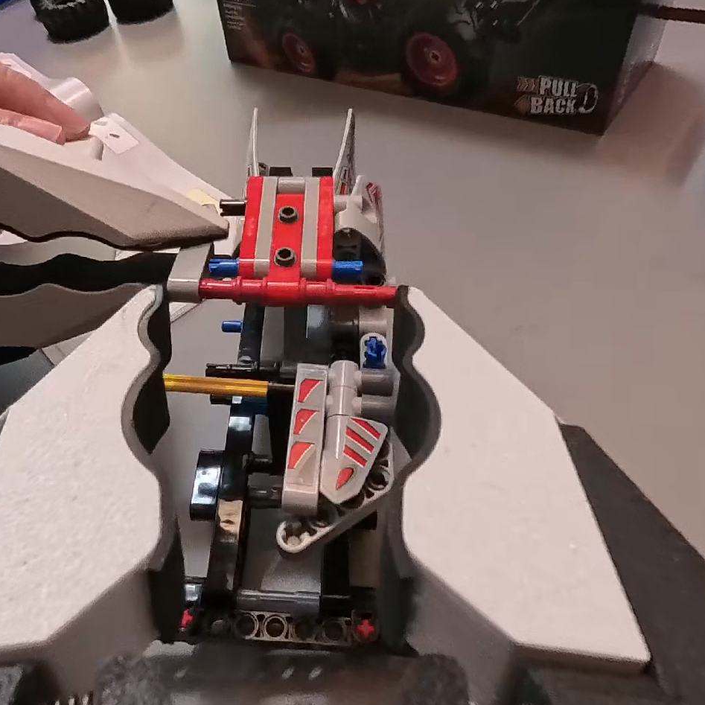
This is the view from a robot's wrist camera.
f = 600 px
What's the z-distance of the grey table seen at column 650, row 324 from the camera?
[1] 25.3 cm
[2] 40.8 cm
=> 1
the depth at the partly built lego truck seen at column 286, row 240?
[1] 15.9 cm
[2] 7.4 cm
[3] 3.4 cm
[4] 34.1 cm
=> 1
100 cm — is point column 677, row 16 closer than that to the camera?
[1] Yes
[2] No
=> 1
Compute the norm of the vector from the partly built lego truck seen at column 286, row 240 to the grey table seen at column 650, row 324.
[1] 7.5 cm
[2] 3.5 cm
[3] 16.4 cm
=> 3
